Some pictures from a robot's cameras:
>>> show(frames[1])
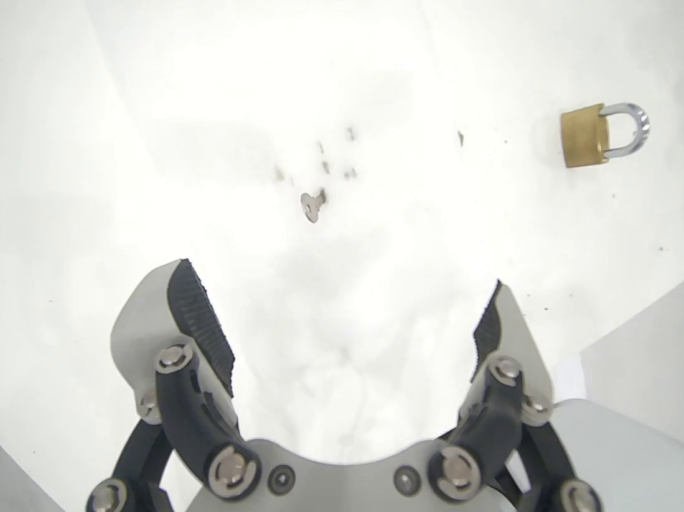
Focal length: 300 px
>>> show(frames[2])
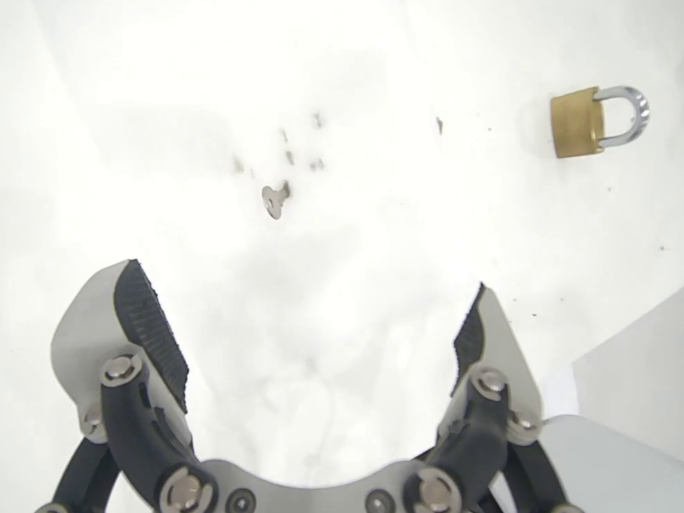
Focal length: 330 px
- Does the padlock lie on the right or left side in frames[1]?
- Right
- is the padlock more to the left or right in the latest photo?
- Right
